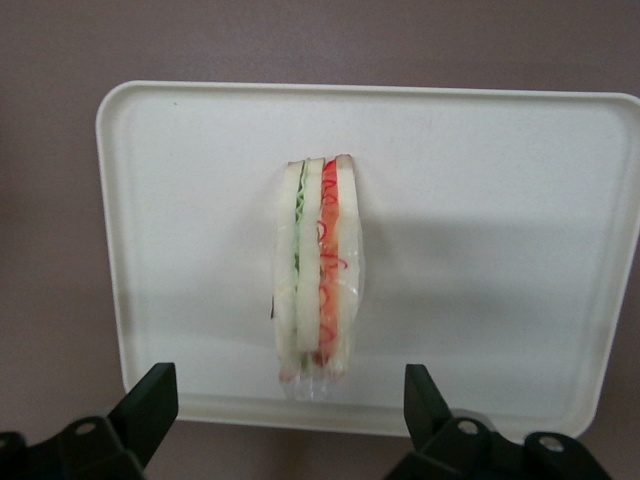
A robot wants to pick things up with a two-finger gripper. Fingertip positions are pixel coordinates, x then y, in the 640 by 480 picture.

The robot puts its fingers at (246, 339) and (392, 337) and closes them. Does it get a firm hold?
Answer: Yes

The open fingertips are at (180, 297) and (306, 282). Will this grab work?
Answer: No

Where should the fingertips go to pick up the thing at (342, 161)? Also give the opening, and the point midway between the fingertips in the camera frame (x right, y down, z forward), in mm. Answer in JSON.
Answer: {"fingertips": [[256, 271], [382, 265]], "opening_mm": 73, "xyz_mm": [-2, 14, 224]}

